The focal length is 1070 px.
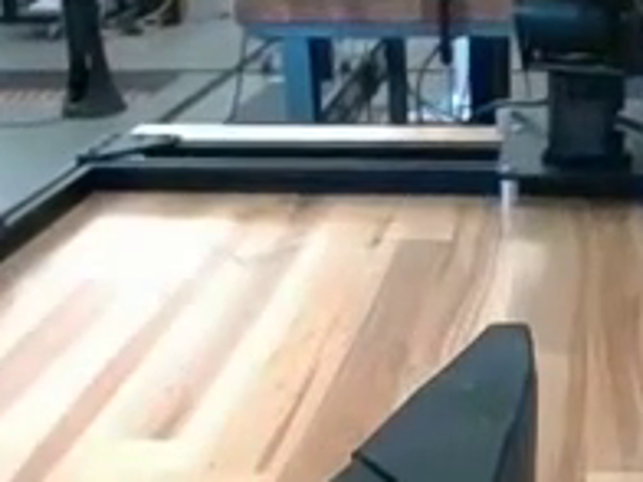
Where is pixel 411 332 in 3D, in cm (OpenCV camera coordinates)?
(4.9, 4.9, 56.9)

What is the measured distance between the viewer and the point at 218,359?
1.846 feet

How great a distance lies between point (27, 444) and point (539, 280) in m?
0.285

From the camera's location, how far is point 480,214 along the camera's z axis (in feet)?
2.380

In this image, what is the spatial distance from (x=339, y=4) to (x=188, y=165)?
3.525ft

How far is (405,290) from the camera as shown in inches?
24.48

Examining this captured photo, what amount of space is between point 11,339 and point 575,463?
32.0 centimetres

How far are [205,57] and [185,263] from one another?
471.7 centimetres

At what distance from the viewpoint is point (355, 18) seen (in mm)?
1832

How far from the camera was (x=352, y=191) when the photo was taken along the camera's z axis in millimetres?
792

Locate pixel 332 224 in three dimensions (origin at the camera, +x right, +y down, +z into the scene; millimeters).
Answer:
(10, -12, 735)

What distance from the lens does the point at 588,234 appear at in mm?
675

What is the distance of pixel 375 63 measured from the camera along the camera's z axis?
8.981ft

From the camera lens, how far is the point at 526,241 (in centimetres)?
67.8

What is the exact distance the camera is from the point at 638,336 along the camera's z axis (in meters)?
0.539

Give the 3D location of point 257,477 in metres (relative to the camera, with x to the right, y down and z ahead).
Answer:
(-0.024, 0.097, 0.457)
